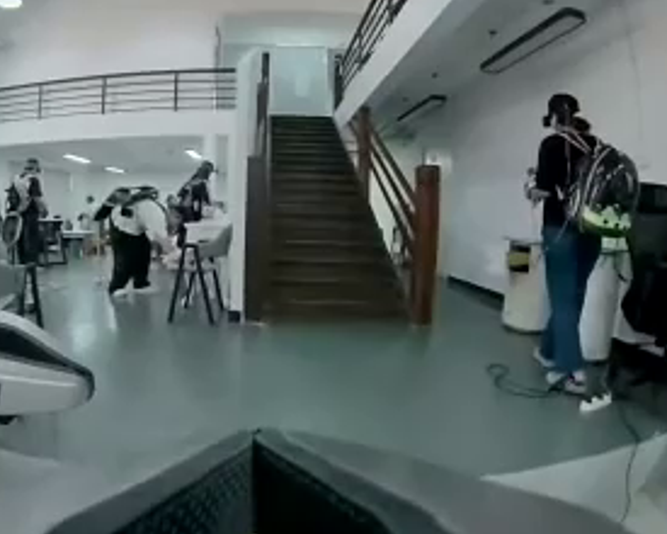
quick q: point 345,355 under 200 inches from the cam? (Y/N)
Y
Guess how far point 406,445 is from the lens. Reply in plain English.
Seen from the camera, point 406,445 lies at a depth of 1413 millimeters.
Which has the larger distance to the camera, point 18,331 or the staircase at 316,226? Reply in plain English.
Of point 18,331 and the staircase at 316,226, the more remote from the camera is the staircase at 316,226.
